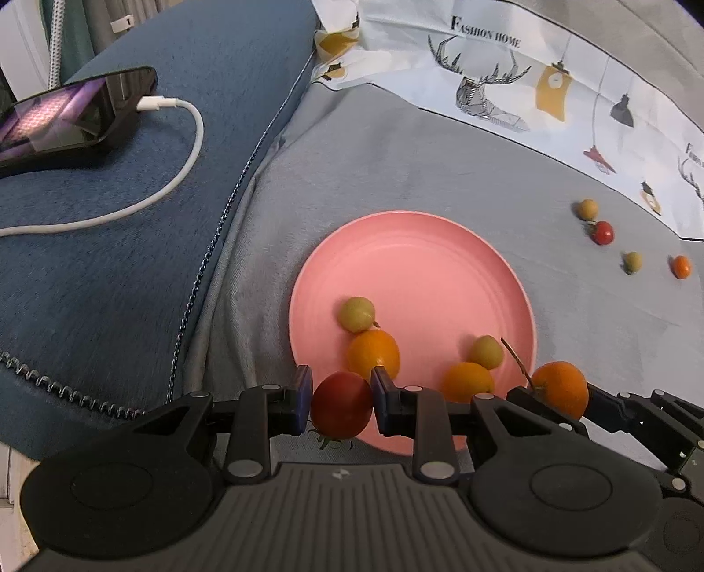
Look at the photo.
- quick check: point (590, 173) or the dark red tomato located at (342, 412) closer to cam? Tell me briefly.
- I'd say the dark red tomato located at (342, 412).
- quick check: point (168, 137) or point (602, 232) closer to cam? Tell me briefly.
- I'd say point (168, 137).
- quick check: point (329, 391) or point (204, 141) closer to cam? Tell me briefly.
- I'd say point (329, 391).
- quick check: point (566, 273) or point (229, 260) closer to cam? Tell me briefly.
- I'd say point (229, 260).
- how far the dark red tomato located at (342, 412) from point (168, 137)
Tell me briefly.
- Around 0.177 m, point to point.
